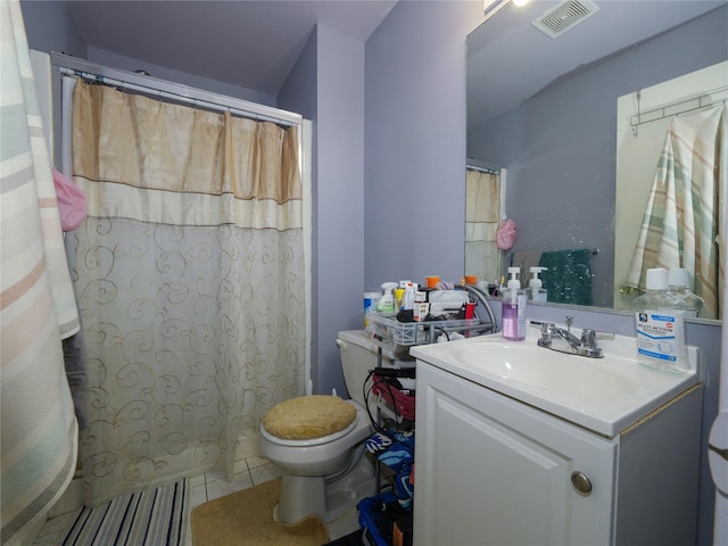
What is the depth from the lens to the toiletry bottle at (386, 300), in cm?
126.4
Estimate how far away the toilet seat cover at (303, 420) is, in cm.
123.6
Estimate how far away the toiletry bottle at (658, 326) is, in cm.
69.2
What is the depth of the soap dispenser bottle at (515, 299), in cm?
95.0
